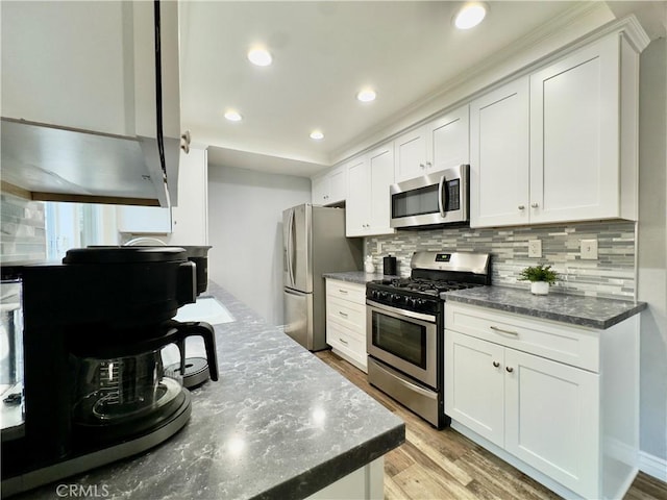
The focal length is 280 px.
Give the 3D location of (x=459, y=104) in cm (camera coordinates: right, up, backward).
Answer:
(95, 110, -212)

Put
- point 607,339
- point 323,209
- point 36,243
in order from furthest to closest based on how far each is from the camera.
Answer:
1. point 323,209
2. point 607,339
3. point 36,243

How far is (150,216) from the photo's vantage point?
246 cm

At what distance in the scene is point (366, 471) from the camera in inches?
21.0

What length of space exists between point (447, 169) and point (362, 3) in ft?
4.06

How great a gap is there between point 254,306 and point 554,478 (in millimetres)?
3286

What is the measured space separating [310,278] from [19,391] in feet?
9.38

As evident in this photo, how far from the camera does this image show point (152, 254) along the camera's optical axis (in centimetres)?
49

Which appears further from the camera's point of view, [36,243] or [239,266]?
[239,266]

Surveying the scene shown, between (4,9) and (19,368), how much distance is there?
0.62 metres

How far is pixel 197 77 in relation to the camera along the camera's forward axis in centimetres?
199

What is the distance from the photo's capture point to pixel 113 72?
1.15 ft

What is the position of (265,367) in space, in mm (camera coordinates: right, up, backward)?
(-198, -341, -815)

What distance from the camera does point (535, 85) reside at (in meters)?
1.69

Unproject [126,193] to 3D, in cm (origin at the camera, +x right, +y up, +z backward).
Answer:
(-72, 20, -98)

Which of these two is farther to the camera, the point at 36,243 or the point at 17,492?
the point at 36,243

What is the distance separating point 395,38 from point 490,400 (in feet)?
7.14

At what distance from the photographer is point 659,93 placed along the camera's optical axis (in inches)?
58.6

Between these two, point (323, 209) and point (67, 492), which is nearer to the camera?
point (67, 492)

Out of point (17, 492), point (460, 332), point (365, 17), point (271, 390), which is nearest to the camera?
point (17, 492)

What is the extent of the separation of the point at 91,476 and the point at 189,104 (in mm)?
2621

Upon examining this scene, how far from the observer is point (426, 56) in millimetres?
1800

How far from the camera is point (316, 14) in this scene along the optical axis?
57.7 inches
